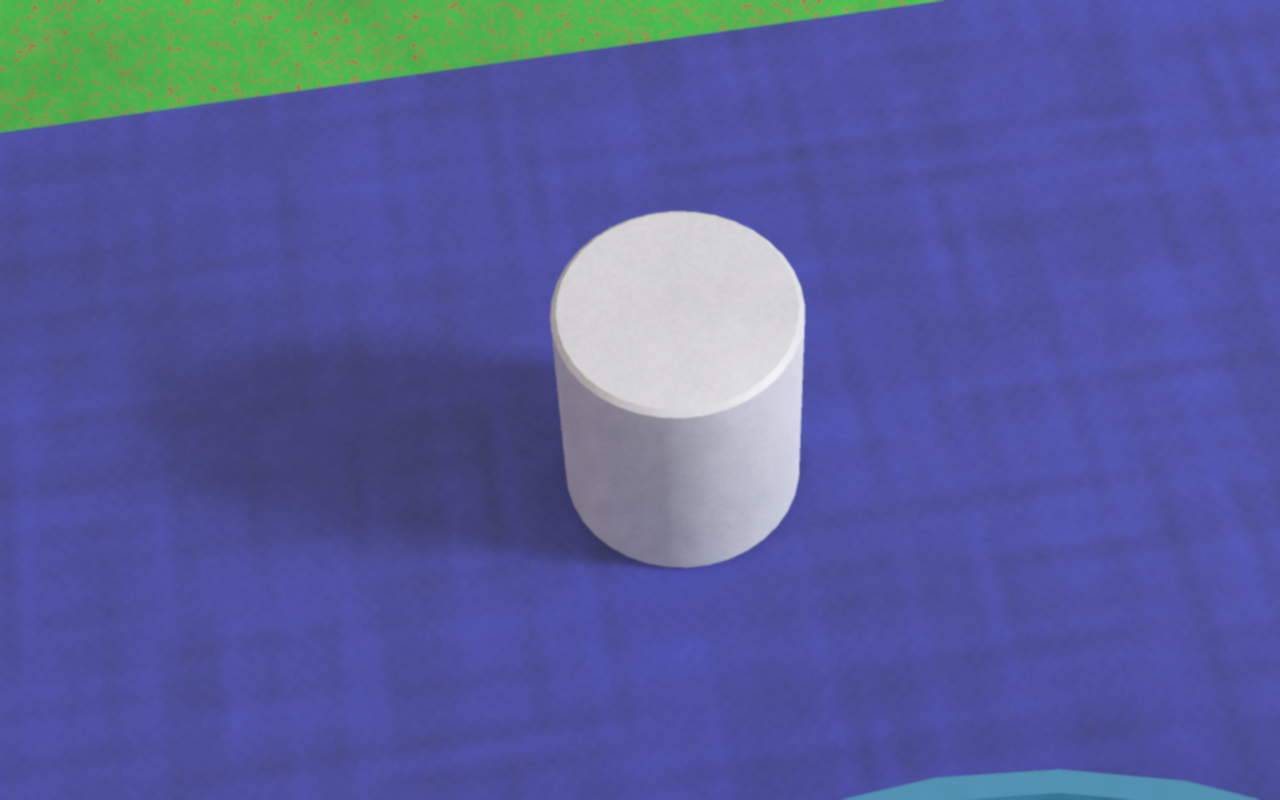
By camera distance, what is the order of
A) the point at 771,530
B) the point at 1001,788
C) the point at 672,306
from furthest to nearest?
the point at 771,530
the point at 672,306
the point at 1001,788

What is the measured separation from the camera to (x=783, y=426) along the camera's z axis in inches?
13.90

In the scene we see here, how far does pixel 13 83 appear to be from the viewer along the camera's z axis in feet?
2.800

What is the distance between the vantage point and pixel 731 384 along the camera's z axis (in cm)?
33.9

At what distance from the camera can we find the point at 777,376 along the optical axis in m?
0.341

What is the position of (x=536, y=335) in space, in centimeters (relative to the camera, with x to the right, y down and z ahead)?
(-1.6, -1.0, 39.4)

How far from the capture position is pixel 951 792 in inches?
11.93

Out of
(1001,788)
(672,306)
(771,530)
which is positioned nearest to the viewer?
(1001,788)

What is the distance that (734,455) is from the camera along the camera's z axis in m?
0.348

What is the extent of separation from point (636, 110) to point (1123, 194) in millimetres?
78

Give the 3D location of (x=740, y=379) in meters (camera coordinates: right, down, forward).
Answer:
(0.013, -0.003, 0.340)

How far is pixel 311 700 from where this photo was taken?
36.1cm

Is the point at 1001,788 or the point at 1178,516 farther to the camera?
the point at 1178,516

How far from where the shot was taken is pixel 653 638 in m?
0.364

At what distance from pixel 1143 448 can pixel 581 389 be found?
89mm

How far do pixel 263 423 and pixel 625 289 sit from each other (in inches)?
2.70

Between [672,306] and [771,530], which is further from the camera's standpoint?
[771,530]

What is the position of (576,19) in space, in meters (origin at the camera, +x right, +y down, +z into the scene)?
(-0.021, -0.127, 0.871)

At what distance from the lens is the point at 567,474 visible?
37.3 centimetres

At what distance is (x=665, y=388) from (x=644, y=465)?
0.014 metres

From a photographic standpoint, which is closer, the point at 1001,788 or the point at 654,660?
the point at 1001,788

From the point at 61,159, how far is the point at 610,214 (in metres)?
0.089
